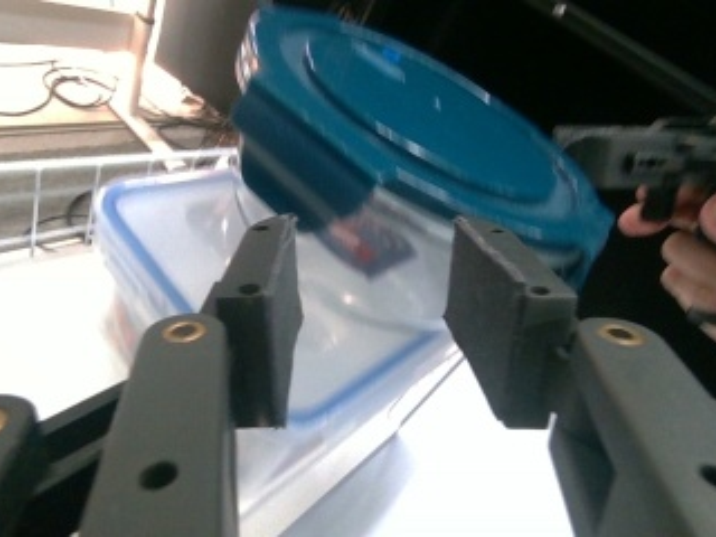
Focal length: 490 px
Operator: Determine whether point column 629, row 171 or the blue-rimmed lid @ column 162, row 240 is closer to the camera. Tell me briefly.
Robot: The blue-rimmed lid @ column 162, row 240, I think.
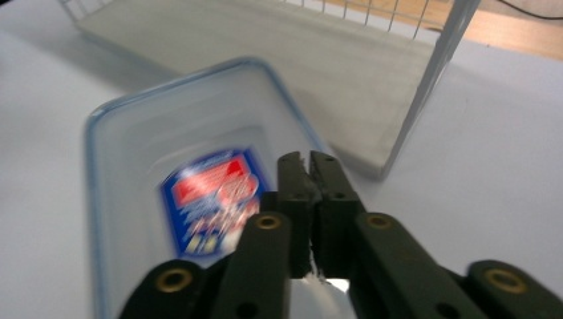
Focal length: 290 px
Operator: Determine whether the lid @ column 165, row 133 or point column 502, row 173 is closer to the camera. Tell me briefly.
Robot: The lid @ column 165, row 133, I think.
